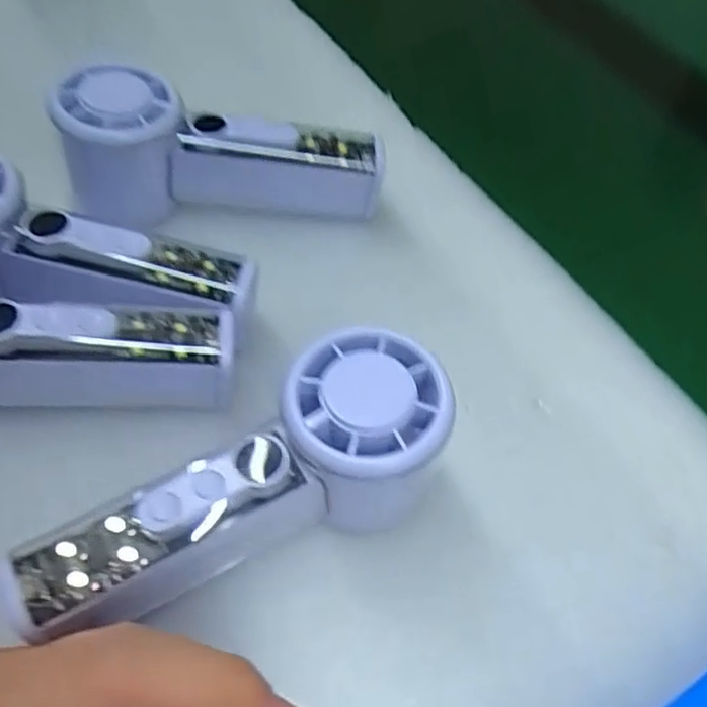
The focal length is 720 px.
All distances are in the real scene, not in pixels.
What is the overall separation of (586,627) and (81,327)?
216 mm

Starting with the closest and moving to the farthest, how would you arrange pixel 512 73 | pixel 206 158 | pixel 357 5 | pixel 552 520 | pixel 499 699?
pixel 499 699 < pixel 552 520 < pixel 206 158 < pixel 357 5 < pixel 512 73

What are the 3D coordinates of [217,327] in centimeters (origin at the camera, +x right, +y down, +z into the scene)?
(-5.3, -1.0, 28.0)

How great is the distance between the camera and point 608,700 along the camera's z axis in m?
0.251

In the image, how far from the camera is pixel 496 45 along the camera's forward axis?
74.7cm

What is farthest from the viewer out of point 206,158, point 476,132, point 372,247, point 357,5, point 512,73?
point 476,132

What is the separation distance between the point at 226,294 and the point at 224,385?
0.038 metres

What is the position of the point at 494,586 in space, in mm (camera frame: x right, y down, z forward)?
(52, 86, 264)

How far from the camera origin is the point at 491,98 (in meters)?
0.890

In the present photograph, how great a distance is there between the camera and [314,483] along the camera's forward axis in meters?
0.241

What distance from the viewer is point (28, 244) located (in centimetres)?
28.6

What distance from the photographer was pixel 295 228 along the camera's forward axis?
0.372 meters

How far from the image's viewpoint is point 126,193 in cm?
35.0

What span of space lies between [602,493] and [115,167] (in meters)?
0.255

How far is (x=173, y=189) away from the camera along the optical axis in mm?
356

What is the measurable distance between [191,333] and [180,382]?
0.020 meters

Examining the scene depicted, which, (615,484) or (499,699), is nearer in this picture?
(499,699)

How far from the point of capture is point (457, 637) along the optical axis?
251 millimetres

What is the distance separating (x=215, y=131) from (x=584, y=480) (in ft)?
0.741

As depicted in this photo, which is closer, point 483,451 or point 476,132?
point 483,451

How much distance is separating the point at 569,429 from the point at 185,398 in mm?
163

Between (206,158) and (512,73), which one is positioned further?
(512,73)

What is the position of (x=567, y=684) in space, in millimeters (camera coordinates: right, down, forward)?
(75, 116, 251)
